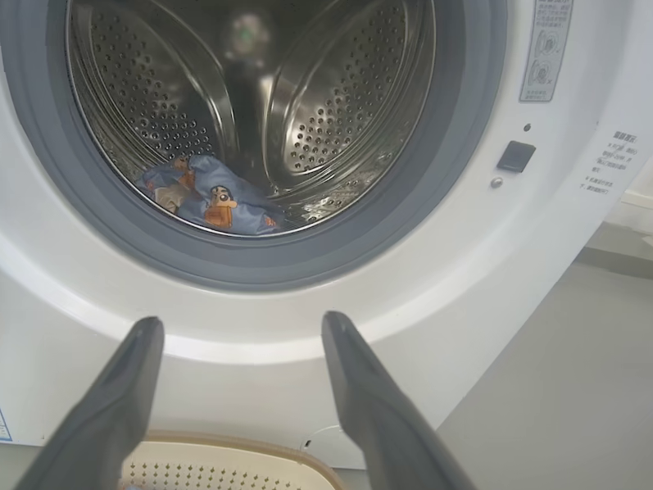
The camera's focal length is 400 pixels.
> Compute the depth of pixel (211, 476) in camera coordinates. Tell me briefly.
41.0 centimetres or so.
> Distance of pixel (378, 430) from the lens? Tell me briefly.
It's roughly 7.3 centimetres from the lens.
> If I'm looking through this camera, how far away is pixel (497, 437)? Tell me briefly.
Estimated at 71.0 centimetres.
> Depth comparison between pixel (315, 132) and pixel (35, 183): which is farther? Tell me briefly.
Pixel (315, 132) sits farther back.
